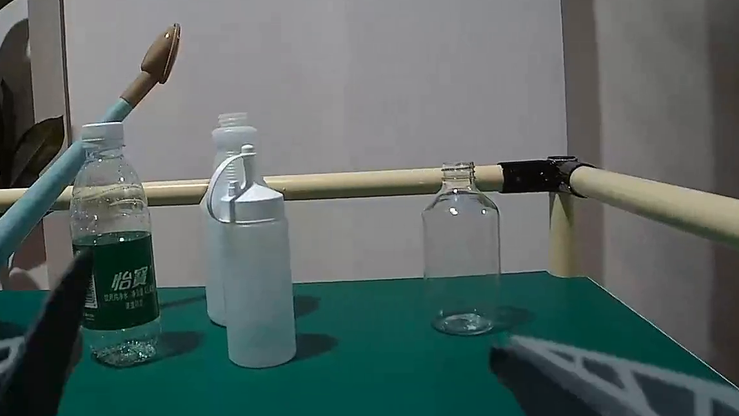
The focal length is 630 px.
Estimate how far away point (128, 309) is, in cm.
46.8
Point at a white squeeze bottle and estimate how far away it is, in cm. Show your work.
Position in the image: (253, 235)
Opposite edges: (219, 259), (289, 252)
Size in pixels = √((289 - 219)² + (259 - 252)²) = 70 px
Actual size ≈ 5.1 cm
Depth = focal length · actual size / size in pixels = 630 · 5.1 / 70 = 45.9 cm
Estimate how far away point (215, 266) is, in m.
0.537
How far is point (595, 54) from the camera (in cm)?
161.9
